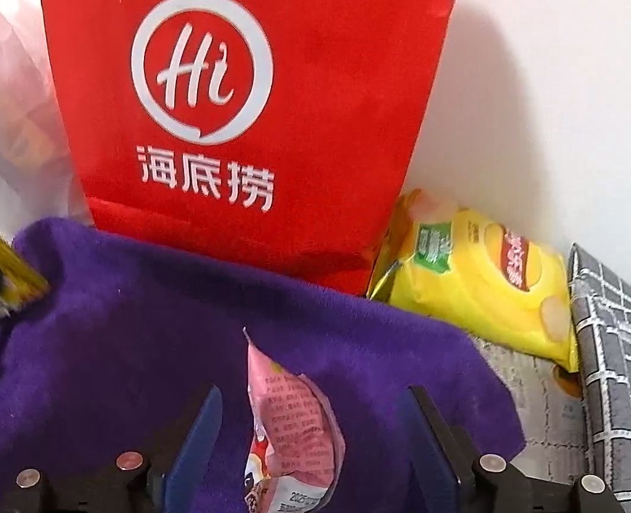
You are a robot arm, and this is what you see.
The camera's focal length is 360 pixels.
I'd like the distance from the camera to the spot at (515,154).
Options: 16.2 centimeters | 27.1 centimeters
27.1 centimeters
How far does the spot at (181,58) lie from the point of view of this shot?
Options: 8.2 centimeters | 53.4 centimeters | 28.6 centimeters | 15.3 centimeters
15.3 centimeters
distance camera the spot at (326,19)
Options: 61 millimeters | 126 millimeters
126 millimeters
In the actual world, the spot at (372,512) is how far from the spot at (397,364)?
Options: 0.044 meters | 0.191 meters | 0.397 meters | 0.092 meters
0.092 meters
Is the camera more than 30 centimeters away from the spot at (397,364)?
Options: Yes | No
No
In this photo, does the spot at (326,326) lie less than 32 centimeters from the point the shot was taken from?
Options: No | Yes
Yes
